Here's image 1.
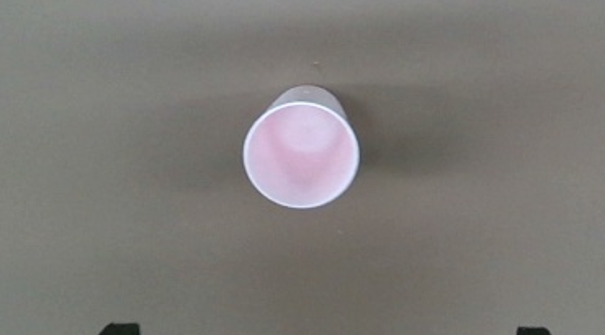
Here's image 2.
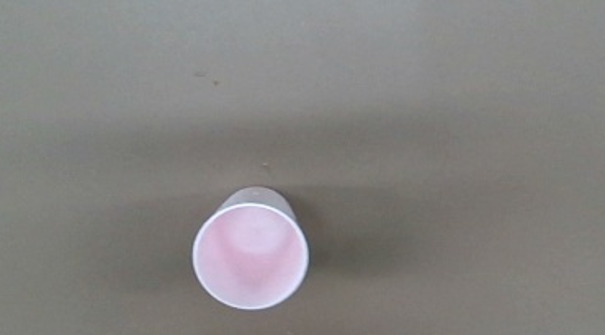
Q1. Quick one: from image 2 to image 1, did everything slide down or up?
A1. up

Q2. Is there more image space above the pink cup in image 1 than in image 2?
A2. no

